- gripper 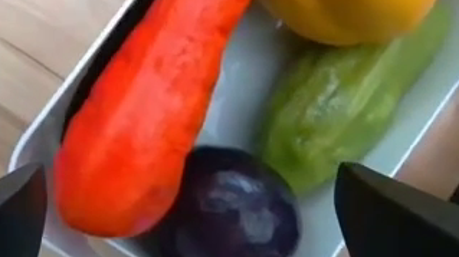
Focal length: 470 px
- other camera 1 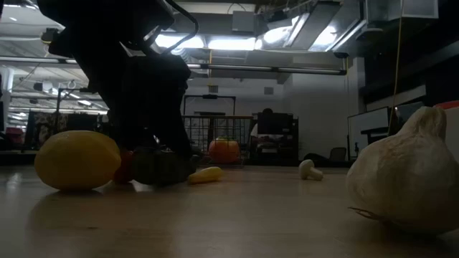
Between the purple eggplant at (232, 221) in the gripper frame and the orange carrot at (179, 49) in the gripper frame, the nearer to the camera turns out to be the orange carrot.
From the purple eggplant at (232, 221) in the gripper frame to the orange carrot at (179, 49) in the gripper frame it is 75mm.
